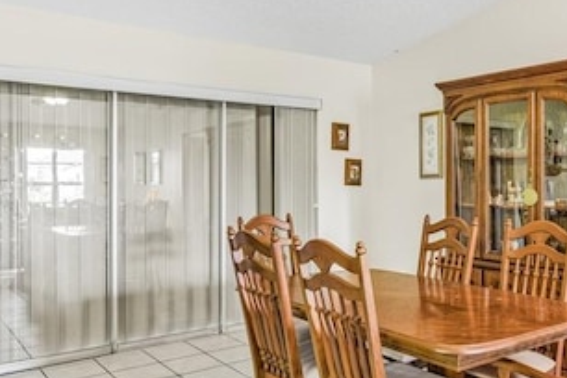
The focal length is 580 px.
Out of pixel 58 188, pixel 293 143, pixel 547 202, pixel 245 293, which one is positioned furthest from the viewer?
pixel 293 143

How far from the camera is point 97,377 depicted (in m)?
3.79

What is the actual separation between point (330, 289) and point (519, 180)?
2188 mm

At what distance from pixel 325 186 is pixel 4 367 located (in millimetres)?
2765

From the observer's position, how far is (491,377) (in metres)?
2.20

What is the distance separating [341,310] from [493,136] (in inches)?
91.9

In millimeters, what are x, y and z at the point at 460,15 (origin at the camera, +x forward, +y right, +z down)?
(4339, 1372, -1334)

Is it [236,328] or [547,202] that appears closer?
[547,202]

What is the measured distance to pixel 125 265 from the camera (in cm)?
438

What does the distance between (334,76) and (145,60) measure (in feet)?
5.60

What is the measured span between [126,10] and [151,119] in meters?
0.80

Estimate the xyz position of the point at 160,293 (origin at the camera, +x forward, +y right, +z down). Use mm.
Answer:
(4542, -922, 807)

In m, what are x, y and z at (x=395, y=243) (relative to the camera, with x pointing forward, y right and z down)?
(4.99, 1.00, 0.48)

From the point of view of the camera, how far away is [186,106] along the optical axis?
4618 millimetres

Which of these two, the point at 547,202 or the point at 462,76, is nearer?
the point at 547,202

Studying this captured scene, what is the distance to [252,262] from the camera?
2396 millimetres

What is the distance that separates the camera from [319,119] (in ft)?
17.0

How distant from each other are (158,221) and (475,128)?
8.03 feet

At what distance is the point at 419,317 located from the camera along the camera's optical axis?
2098 millimetres

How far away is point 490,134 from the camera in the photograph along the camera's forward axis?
378 cm

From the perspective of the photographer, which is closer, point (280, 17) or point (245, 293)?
point (245, 293)

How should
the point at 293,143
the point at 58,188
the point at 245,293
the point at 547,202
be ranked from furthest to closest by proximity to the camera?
the point at 293,143, the point at 58,188, the point at 547,202, the point at 245,293

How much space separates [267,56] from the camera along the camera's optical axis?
4.86 meters
